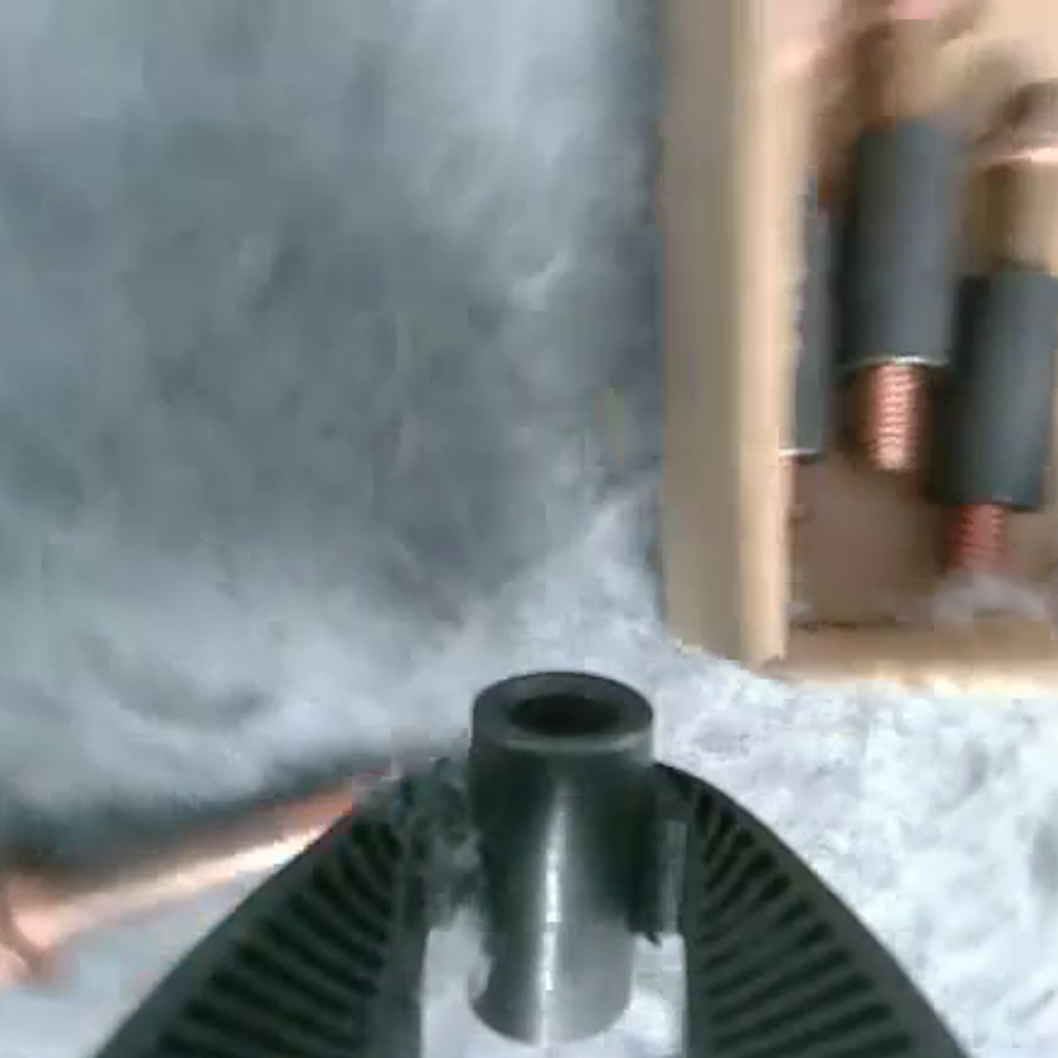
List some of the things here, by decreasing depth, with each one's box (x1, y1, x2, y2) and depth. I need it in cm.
copper bolt: [854, 0, 985, 473], 15.9 cm
copper bolt with sleeve: [835, 0, 983, 473], 15.7 cm

